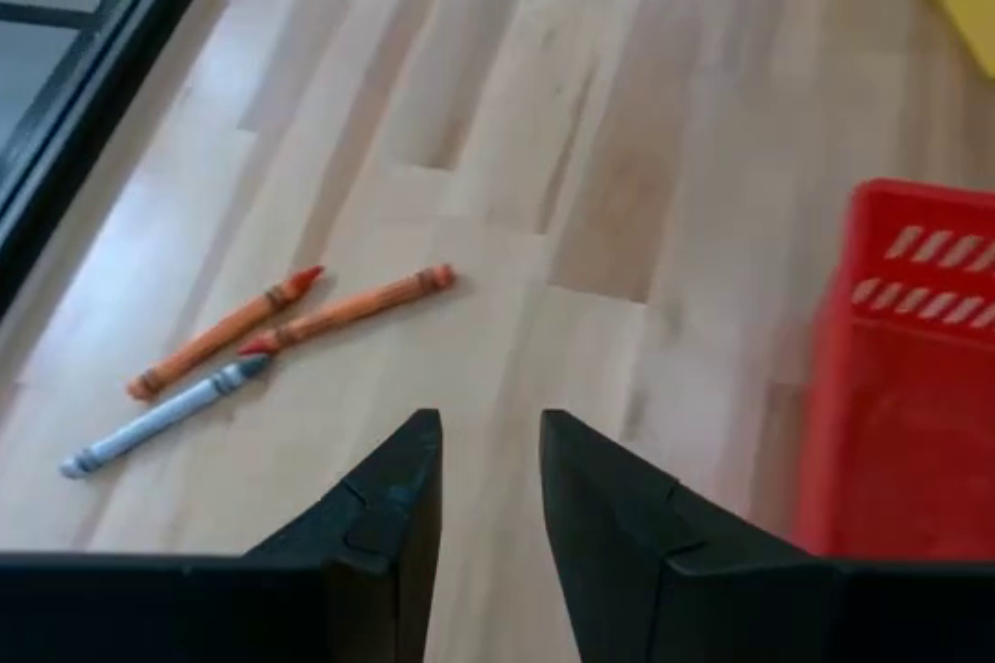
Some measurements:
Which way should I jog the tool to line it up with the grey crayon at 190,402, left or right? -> Left
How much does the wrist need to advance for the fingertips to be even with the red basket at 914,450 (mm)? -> Around 69 mm
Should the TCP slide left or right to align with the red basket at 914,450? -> Right
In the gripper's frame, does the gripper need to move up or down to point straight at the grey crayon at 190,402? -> Down
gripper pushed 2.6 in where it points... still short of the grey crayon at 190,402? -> Yes
